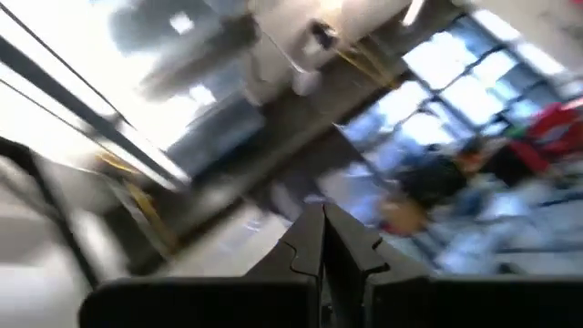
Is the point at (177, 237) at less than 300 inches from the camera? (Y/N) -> Y
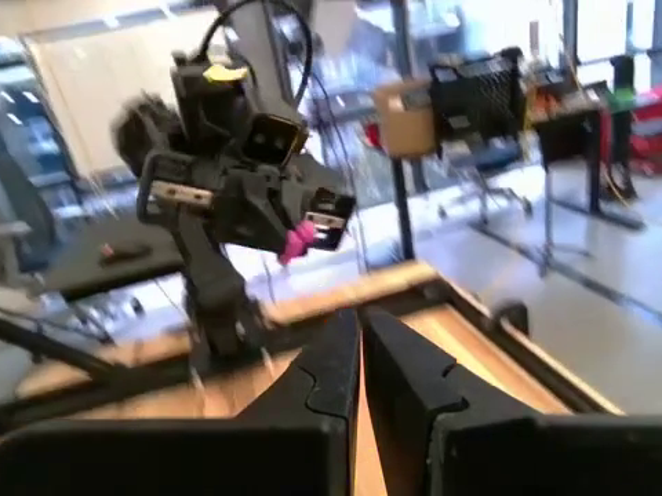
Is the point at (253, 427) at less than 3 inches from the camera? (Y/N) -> Y
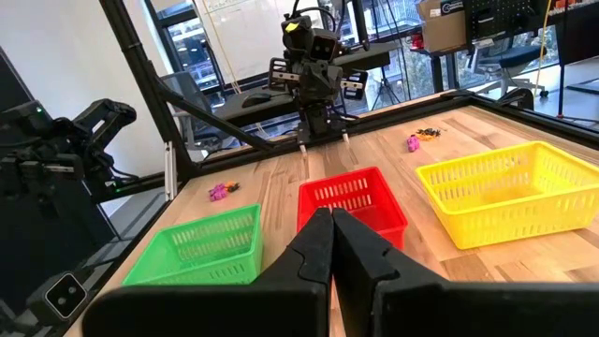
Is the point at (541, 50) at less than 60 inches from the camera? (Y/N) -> N
